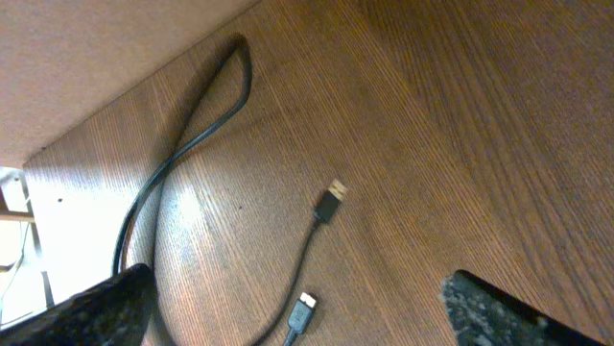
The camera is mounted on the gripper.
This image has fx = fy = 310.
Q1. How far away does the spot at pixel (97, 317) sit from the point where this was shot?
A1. 0.07 m

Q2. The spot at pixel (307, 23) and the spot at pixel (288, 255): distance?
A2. 0.20 m

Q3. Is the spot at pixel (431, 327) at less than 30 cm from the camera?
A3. yep

